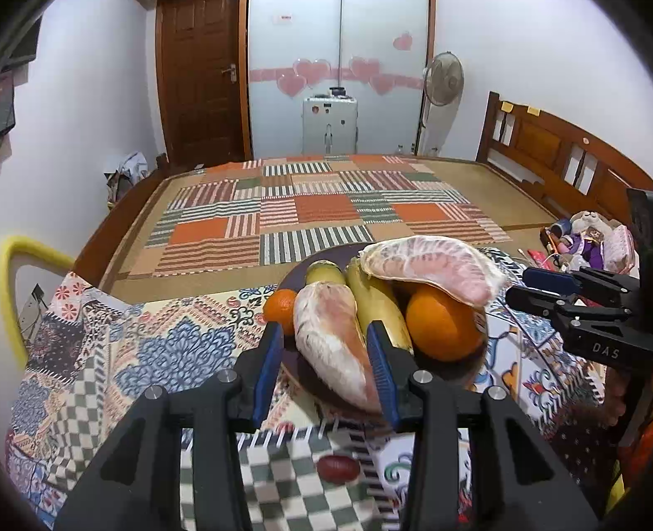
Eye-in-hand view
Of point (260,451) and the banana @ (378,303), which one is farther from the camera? banana @ (378,303)
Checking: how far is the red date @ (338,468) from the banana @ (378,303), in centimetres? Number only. 12.4
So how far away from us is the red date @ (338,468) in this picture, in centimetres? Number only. 12.2
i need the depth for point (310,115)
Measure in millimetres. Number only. 1433
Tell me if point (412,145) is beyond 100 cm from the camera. Yep
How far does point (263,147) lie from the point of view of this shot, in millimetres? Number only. 1820
